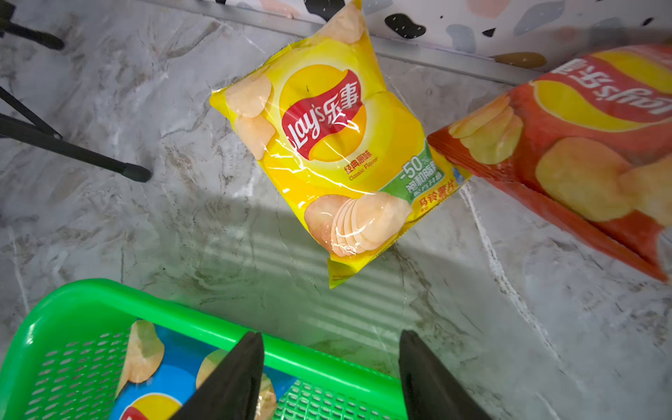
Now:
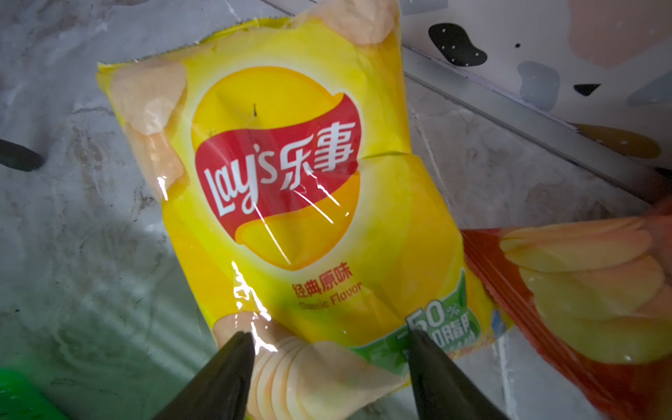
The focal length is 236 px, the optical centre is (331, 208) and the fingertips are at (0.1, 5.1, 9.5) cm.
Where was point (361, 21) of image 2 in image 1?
[347, 31]
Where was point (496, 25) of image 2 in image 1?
[425, 7]
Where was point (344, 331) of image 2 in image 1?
[373, 183]
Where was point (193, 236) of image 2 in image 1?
[283, 166]
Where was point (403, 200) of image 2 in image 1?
[387, 112]
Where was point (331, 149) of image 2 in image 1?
[348, 97]
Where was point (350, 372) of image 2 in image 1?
[382, 202]
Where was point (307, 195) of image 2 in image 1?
[342, 122]
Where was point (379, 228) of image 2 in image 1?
[379, 128]
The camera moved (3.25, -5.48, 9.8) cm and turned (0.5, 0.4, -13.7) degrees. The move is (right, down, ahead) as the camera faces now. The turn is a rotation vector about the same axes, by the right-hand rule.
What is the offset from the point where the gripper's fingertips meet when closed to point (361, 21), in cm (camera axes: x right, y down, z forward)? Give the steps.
Same point in image 1: (347, 31)
Lens distortion: small, but non-square pixels can throw off triangulation
Depth by eye ≈ 9.7 cm
Right of the camera ≈ 1.2 cm
Down from the camera ≈ -7.2 cm
From the fingertips = (right, down, depth) − fingertips = (1.2, -7.2, 9.7) − (0.1, 5.1, 9.5) = (1.1, -12.3, 0.2) cm
Between the fingers? no
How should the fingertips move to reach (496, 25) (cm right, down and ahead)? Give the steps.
Same point in image 1: (425, 7)
Lens distortion: small, but non-square pixels can throw off triangulation
Depth by eye ≈ 16.3 cm
Right of the camera ≈ 11.5 cm
Down from the camera ≈ -11.8 cm
From the fingertips = (right, down, depth) − fingertips = (11.5, -11.8, 16.3) − (0.1, 5.1, 9.5) = (11.4, -16.9, 6.8) cm
Between the fingers? no
